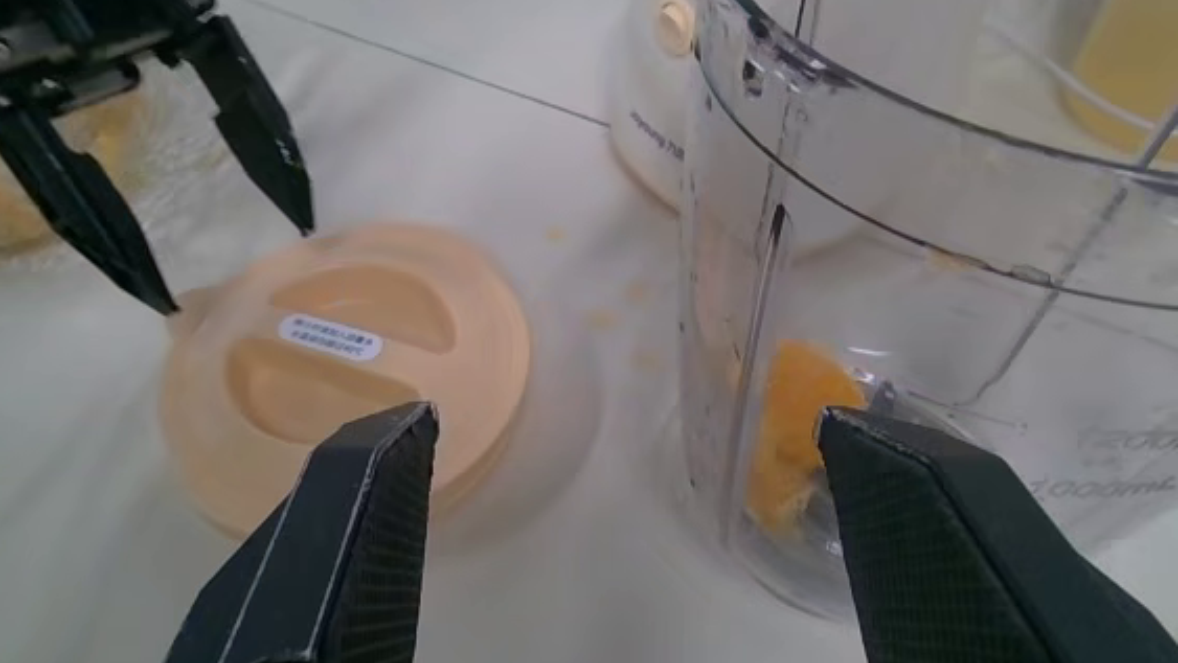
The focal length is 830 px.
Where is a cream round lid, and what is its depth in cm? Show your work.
Location: (363, 321)
Edge pixels: (161, 399), (530, 351)
Size in pixels = √((530 − 161)² + (399 − 351)²) = 372 px
Actual size ≈ 12.8 cm
Distance from the camera = focal length × actual size / size in pixels = 830 × 12.8 / 372 = 28.6 cm
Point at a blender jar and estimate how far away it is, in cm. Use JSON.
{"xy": [984, 298], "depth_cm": 12.1}
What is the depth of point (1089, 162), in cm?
9.8
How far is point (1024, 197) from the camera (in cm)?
10.5
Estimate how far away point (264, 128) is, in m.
0.282
